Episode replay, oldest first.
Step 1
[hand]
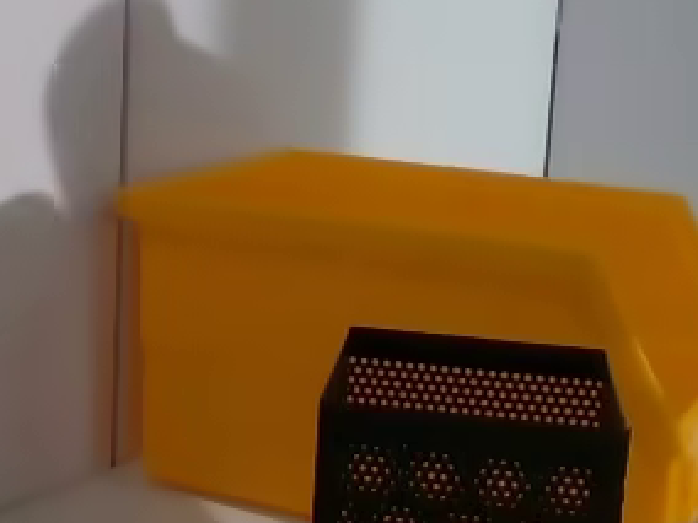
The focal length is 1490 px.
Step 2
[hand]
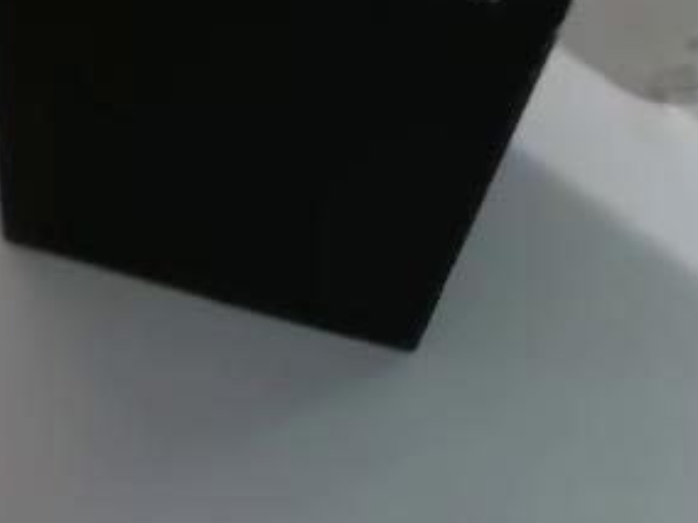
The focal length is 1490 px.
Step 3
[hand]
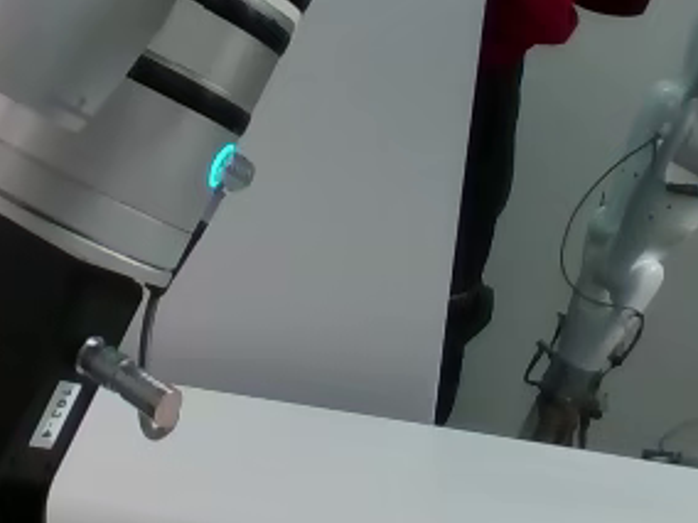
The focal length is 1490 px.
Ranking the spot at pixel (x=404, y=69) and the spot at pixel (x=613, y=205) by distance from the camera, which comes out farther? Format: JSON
{"result": "spot at pixel (x=613, y=205)"}

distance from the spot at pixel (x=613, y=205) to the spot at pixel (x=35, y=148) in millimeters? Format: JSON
{"result_mm": 1739}

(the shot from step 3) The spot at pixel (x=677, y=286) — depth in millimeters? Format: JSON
{"result_mm": 2471}

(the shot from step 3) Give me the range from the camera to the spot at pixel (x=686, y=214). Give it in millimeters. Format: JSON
{"result_mm": 1938}

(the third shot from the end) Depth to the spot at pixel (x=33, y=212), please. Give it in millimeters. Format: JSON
{"result_mm": 542}

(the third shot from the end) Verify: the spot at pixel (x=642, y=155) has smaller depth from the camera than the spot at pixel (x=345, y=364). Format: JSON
{"result": false}

